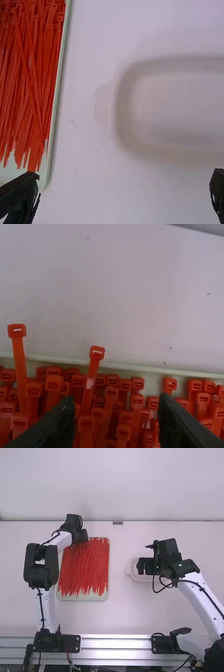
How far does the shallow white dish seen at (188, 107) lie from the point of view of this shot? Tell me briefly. It's roughly 24.8 centimetres from the lens.
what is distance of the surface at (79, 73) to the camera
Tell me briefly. Somewhere near 31.2 centimetres.
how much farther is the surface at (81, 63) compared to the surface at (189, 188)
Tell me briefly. About 7.1 centimetres further away.
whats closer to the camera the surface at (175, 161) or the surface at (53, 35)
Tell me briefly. The surface at (175, 161) is closest.
